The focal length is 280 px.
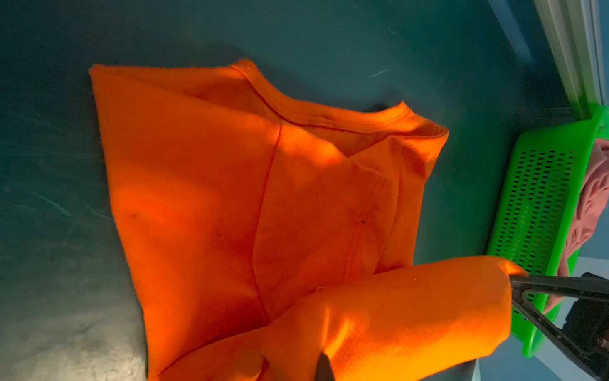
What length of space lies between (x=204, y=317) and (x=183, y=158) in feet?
0.275

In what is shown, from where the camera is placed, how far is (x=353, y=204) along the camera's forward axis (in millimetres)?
207

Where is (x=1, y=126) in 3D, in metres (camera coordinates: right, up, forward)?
(-0.109, 0.022, 0.102)

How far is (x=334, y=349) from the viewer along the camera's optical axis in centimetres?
10.4

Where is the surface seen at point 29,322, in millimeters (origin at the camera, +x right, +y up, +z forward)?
(-115, -52, 115)

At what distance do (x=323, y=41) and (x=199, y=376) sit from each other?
19.3cm

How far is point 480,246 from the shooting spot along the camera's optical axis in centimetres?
47.5

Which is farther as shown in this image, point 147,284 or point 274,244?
point 274,244

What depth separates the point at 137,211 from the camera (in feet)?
0.423

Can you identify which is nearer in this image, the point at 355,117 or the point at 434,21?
the point at 355,117

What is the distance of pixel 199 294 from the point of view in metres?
0.153

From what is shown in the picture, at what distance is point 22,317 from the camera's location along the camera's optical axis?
0.373ft

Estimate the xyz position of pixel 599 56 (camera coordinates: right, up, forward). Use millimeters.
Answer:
(328, 139, 310)

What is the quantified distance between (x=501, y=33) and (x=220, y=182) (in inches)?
16.08

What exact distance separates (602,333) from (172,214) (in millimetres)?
299

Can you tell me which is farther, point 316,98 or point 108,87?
point 316,98

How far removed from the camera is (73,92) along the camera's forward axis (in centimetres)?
11.3

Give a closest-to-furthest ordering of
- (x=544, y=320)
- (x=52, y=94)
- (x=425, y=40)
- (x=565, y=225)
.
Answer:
(x=52, y=94)
(x=544, y=320)
(x=425, y=40)
(x=565, y=225)

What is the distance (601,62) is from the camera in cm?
32.6

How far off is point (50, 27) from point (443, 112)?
315 mm

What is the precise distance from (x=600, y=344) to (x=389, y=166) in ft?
0.630

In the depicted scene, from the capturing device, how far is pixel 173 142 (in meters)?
0.131

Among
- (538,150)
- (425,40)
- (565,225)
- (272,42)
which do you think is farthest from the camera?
(538,150)
